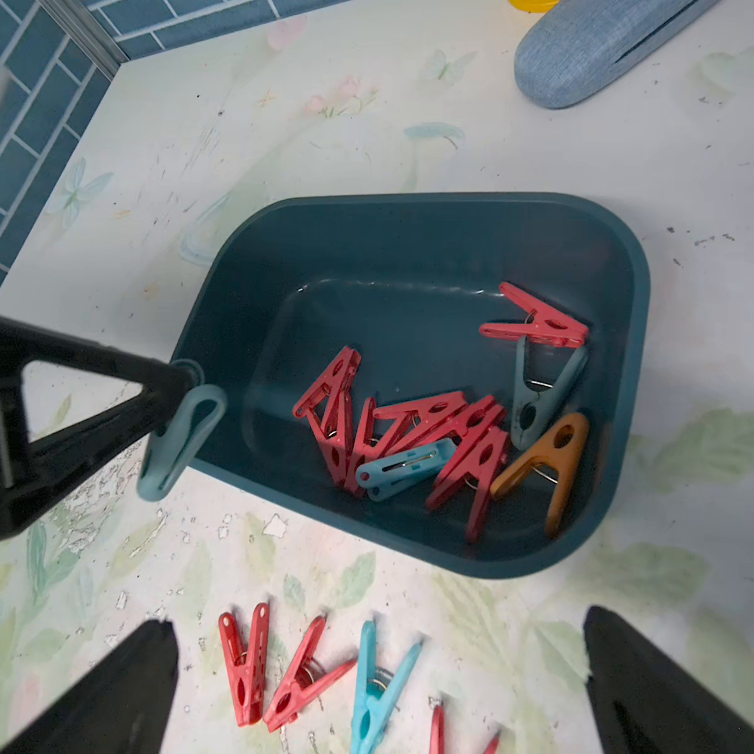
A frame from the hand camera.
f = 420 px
Which object has the smaller distance to the gripper's fingertips, the red clip near (552, 328) or the red clothespin near (296, 692)? red clothespin
The gripper stays where it is. In which sideways direction in the picture should the orange clothespin near (557, 451) be moved to line up with it? left
In this photo, with respect to the pale teal clothespin near (376, 697), does the red clip near (552, 328) appear left or right? right
Which vertical direction in the frame gets the orange clothespin near (557, 451) over to the red clothespin near (296, 692)? down
If the robot picked up the pale teal clothespin near (376, 697) and carried it over to the orange clothespin near (557, 451), would it move up or down in the image? up
